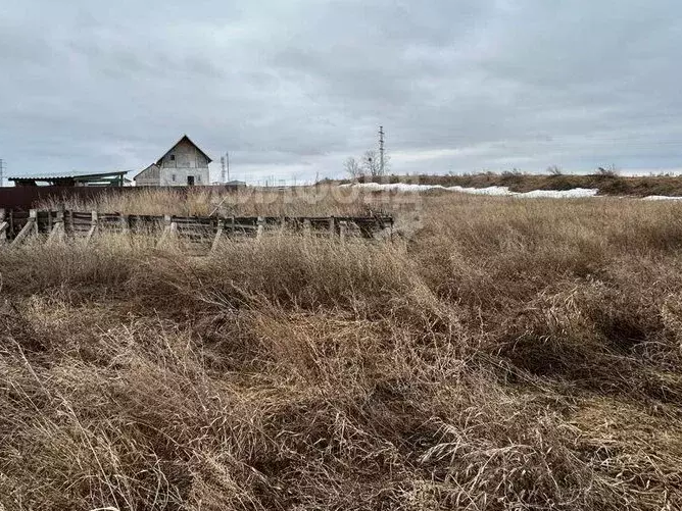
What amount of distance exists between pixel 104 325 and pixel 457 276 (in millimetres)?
3630

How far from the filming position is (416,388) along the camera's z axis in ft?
9.44

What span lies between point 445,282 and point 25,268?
5.56 m

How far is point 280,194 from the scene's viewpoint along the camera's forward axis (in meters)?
20.0

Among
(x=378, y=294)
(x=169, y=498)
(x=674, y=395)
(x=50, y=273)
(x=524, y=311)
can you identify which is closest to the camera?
(x=169, y=498)

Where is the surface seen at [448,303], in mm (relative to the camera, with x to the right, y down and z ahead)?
(999, 430, 4397)

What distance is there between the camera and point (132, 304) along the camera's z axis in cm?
500

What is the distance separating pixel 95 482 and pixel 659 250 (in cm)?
712

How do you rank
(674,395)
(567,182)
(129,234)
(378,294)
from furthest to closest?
(567,182) > (129,234) > (378,294) > (674,395)

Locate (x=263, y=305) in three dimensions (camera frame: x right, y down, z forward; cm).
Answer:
(-78, 48, 447)

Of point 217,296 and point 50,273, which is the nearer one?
point 217,296

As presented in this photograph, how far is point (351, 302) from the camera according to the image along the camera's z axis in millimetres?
4412

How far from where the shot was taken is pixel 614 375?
340 cm

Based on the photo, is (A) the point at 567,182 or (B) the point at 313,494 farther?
(A) the point at 567,182

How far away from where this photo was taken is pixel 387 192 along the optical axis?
2469 cm

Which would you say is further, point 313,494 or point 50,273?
point 50,273

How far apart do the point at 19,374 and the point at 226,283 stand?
240cm

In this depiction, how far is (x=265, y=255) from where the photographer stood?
555 cm

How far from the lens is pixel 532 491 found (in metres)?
2.02

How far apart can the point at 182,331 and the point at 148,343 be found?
455 mm

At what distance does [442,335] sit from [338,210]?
964cm

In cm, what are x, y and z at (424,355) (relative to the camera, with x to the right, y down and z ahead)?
(59, 71, 342)

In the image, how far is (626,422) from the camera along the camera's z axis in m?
2.83
